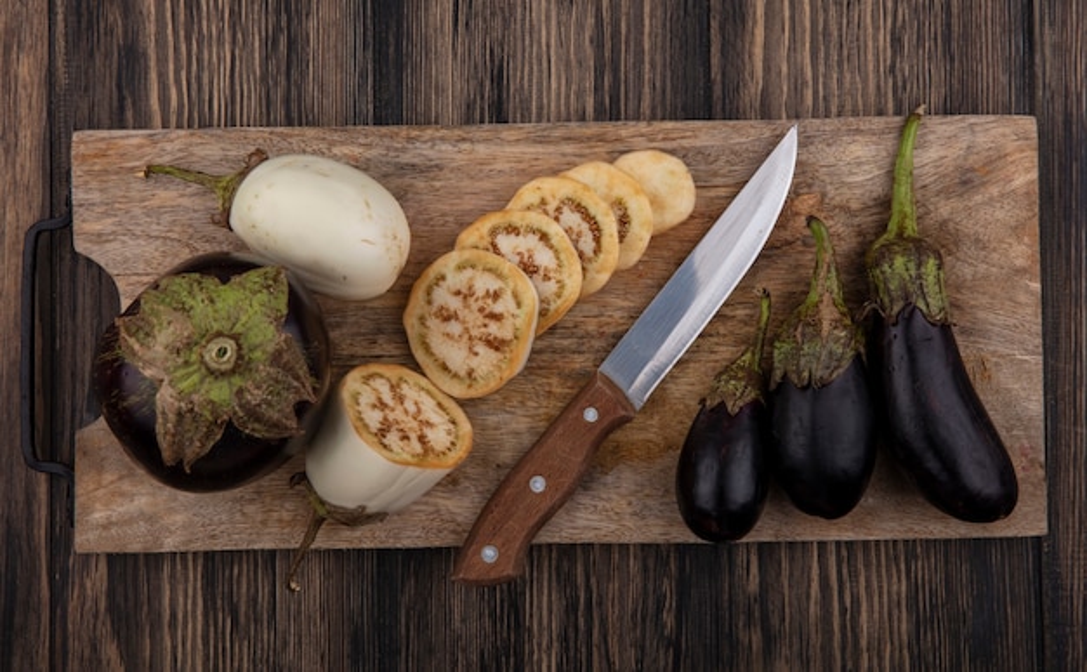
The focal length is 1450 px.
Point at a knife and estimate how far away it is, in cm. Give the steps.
Position in the image: (624, 377)
Opposite edges: (464, 582), (794, 127)
Apparent size = √((794 - 464)² + (582 - 127)²) = 562 px
True size ≈ 24.2 cm
Depth = focal length × true size / apparent size = 1450 × 24.2 / 562 = 62.4 cm
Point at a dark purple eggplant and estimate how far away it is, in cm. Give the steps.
Position in the image: (931, 370)
Opposite edges: (907, 120), (966, 520)
Apparent size = √((966 - 907)² + (520 - 120)²) = 404 px
True size ≈ 17.0 cm
Depth = focal length × true size / apparent size = 1450 × 17.0 / 404 = 61.0 cm
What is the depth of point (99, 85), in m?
0.659
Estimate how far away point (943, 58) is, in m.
0.663
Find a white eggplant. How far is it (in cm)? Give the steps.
Position in the image: (313, 221)
Opposite edges: (150, 165), (407, 259)
Apparent size = √((407 - 150)² + (259 - 165)²) = 274 px
True size ≈ 11.1 cm
Depth = focal length × true size / apparent size = 1450 × 11.1 / 274 = 58.7 cm
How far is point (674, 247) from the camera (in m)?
0.640
